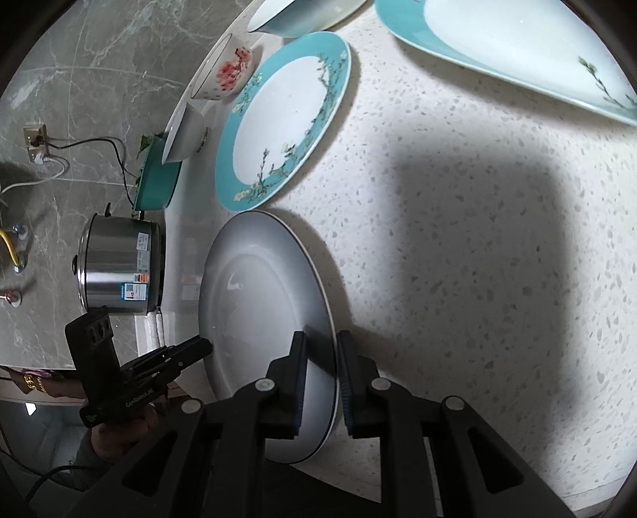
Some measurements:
Is the stainless steel pot at 120,271 nearer to the point the photo was taken from than the point at 295,265?
a. Yes
b. No
b
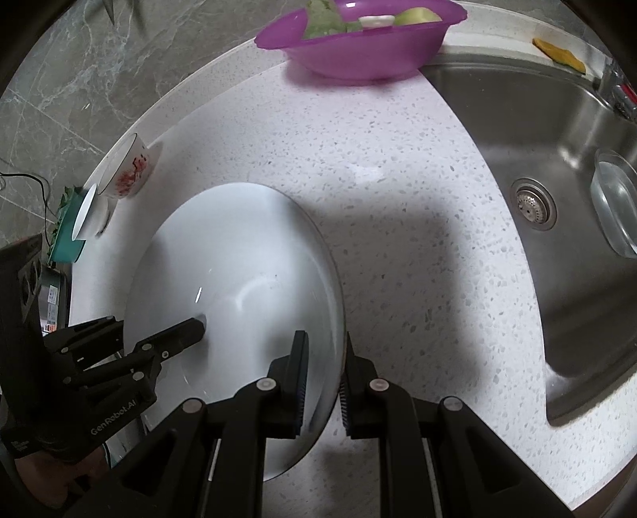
Is the point at 436,363 nearer to the point the photo was taken from than the point at 370,274?
a. No
b. Yes
b
